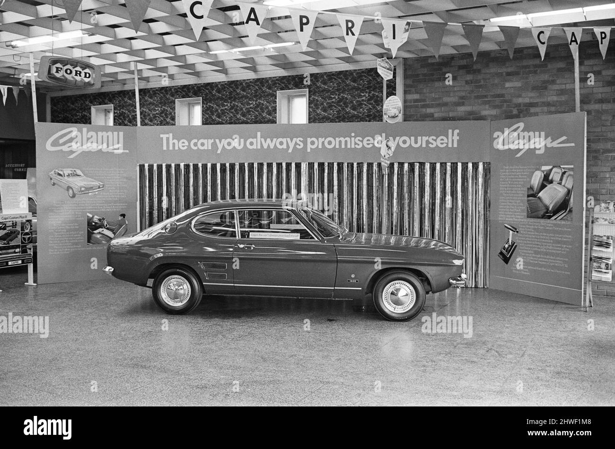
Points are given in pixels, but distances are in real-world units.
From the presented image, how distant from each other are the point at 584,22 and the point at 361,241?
466cm

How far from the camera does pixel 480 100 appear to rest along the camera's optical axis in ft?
30.8

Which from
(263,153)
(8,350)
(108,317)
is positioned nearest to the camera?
(8,350)

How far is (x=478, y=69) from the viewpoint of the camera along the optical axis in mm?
9391

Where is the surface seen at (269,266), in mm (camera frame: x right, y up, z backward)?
(-452, -503, -6633)

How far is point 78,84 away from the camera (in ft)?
26.0

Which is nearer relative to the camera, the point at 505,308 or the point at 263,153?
the point at 505,308

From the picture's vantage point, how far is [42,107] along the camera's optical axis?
571 inches

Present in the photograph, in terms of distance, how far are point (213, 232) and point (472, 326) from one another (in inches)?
128

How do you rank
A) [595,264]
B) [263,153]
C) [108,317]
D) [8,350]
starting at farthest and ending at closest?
[263,153] → [595,264] → [108,317] → [8,350]

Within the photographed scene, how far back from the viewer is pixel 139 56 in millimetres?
10438

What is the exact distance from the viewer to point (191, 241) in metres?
6.82

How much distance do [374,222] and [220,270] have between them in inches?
133

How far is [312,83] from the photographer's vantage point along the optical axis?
1175cm

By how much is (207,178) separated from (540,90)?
5690mm

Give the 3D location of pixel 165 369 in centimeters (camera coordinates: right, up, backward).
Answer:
(-121, -124, -476)

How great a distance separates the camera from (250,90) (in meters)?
12.4

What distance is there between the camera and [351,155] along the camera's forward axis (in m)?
9.18

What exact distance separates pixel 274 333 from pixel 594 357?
3.17 m

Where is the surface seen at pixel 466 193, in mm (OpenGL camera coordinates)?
(2534, 493, -8891)

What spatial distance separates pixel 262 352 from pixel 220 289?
1620 mm

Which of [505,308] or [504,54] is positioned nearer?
[505,308]

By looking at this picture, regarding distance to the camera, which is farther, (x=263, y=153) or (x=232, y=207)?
(x=263, y=153)
